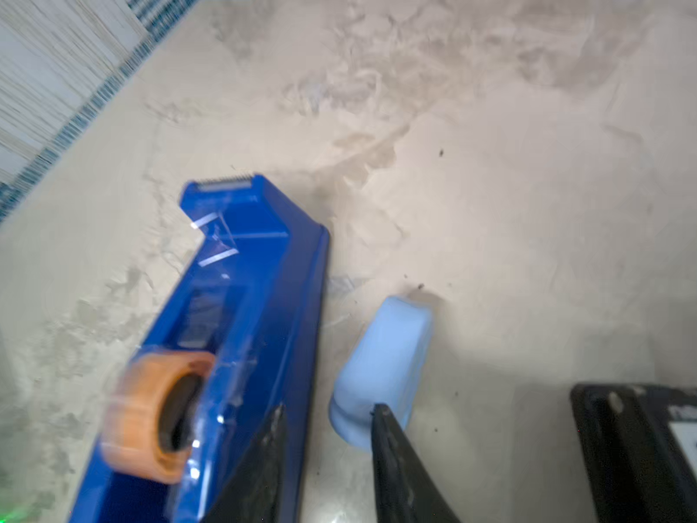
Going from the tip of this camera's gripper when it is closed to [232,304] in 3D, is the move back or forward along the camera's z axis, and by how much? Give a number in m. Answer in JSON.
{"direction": "forward", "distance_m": 0.024}

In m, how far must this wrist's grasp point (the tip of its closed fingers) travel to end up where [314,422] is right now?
0.060

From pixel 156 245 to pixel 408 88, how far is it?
216mm

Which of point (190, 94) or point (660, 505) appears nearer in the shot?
point (660, 505)

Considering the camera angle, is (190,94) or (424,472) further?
(190,94)

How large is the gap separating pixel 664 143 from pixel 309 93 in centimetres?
21.2

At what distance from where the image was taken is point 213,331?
11.3 cm

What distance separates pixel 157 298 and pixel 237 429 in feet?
0.482

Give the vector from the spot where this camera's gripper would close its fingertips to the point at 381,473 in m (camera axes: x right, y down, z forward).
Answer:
(0.016, 0.004, -0.014)

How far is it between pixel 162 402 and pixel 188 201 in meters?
0.078

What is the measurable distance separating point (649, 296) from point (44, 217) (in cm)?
45.6

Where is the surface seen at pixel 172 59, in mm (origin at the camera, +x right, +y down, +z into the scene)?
(-195, -209, 310)

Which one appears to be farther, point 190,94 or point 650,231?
point 190,94

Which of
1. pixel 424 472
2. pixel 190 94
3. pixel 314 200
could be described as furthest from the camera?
pixel 190 94

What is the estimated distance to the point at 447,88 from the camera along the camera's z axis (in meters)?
0.197

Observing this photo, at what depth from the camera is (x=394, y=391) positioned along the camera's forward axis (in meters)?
0.108

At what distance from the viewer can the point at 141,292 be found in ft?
0.679

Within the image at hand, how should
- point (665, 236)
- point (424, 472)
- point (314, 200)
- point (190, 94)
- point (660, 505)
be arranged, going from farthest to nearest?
1. point (190, 94)
2. point (314, 200)
3. point (665, 236)
4. point (660, 505)
5. point (424, 472)

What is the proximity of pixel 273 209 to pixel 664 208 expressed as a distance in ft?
0.576

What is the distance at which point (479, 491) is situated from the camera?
12.4 centimetres

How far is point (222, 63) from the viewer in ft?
0.919

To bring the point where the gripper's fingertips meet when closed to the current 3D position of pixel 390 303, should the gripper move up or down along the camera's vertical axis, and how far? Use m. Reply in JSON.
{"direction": "up", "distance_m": 0.032}

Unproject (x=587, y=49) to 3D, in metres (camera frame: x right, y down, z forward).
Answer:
(0.139, -0.116, 0.180)

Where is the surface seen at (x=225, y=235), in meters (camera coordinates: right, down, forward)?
(-0.057, -0.011, 0.131)

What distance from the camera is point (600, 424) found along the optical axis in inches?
4.40

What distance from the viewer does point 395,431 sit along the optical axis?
81 millimetres

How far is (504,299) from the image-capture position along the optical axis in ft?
0.477
